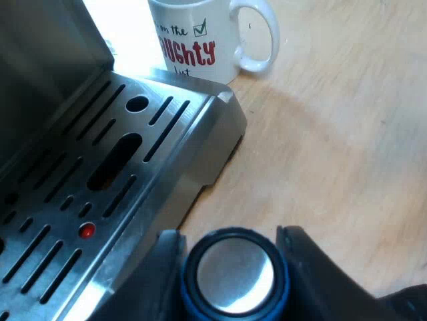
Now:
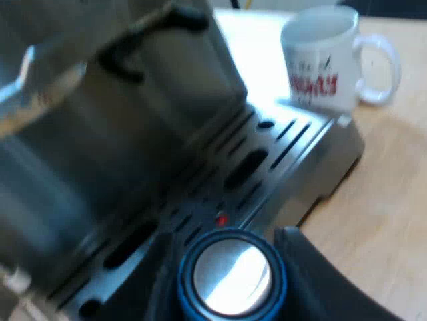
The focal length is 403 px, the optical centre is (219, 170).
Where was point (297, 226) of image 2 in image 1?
[181, 219]
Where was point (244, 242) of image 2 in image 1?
moved
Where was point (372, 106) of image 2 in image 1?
[252, 77]
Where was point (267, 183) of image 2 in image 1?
[143, 177]
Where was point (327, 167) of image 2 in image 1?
[210, 152]
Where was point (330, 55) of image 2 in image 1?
[206, 18]
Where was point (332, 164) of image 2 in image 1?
[215, 147]
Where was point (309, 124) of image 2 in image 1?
[187, 102]
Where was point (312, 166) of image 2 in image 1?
[193, 153]
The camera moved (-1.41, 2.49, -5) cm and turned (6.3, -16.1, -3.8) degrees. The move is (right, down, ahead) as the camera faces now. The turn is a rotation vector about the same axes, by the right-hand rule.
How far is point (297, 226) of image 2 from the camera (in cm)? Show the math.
Same point in image 1: (181, 219)
Lens distortion: small
With the camera's turn undone = (181, 219) rotated by (-6.3, 16.1, 3.8) degrees = (291, 267)
Disparity in y = 267 - 226 = 41 px
Pixels from centre = 267 - 170 = 97 px
Depth = (focal length * move down - pixels from centre * move ahead) / disparity = (403 * 2.49 - 97 * (-5)) / 41 = (1003.47 - (-485)) / 41 = 1488.47 / 41 = 36.3 cm
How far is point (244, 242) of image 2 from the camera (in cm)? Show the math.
Same point in image 1: it moved, so can't triangulate
Depth by eye ≈ 10.0 cm
